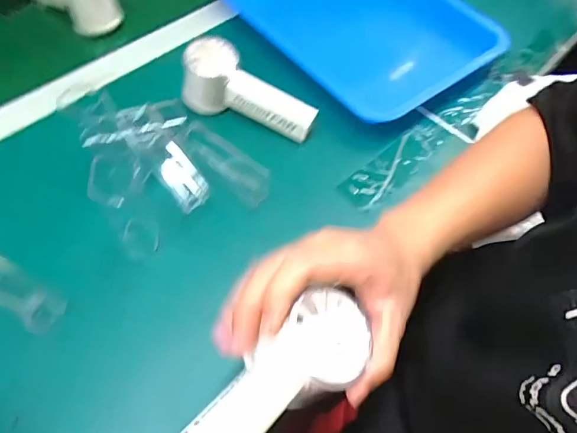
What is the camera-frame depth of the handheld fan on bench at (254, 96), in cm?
45.6
